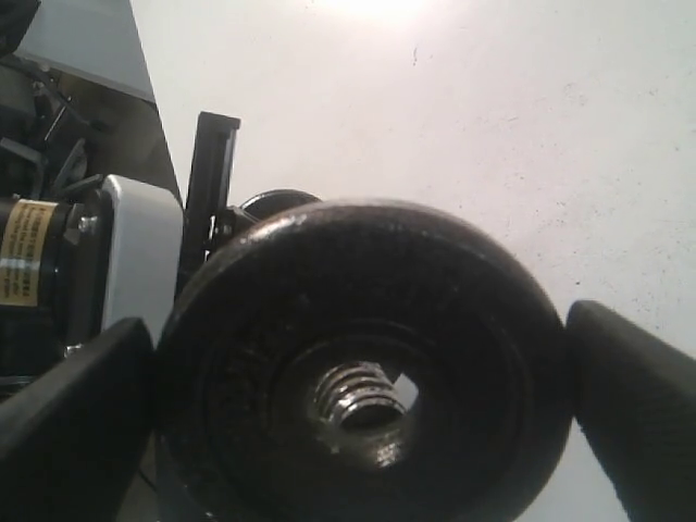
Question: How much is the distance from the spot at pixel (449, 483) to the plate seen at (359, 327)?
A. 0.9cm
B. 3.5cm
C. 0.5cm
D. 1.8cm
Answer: B.

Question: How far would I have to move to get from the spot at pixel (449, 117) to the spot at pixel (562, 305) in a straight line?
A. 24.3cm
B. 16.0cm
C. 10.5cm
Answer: B.

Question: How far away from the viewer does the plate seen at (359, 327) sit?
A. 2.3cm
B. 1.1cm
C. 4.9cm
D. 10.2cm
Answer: D.

